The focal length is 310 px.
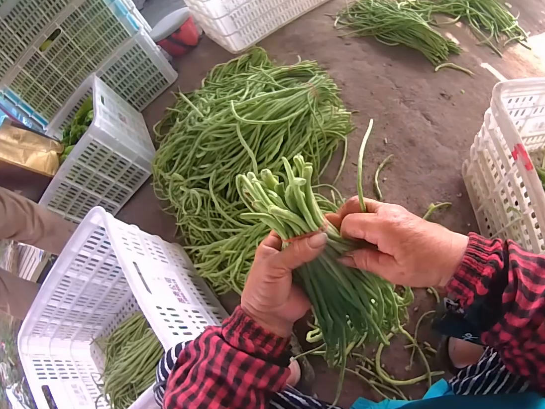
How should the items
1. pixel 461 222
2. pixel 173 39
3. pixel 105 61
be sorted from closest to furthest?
pixel 461 222
pixel 105 61
pixel 173 39

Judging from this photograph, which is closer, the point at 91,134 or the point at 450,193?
the point at 450,193

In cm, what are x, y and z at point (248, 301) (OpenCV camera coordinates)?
(-2.5, 9.1, 28.1)

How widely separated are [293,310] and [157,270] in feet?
1.57

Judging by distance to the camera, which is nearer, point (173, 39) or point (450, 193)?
point (450, 193)

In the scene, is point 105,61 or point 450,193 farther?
point 105,61

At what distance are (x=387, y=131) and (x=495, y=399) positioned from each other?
0.73 metres

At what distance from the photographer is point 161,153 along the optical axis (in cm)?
86.8

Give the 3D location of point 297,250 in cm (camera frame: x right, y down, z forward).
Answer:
(2.2, 4.1, 26.7)

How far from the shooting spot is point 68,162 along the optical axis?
32.59 inches

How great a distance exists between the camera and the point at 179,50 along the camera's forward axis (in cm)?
136.9

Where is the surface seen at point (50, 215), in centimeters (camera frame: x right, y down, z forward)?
(-78.6, 2.3, 86.2)

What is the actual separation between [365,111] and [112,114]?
86.8 centimetres

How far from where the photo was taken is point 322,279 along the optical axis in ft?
0.97

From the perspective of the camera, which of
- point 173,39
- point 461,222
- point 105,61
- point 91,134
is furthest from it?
point 173,39

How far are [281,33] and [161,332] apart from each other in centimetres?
119.5

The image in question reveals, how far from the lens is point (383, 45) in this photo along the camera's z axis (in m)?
0.93

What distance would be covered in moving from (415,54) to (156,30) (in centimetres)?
122.8

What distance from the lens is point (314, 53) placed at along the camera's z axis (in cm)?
98.2

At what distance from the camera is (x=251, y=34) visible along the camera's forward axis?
1113mm

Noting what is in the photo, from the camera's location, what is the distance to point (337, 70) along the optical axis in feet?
3.06

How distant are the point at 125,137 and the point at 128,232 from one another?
43.2cm

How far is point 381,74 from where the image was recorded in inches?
34.63
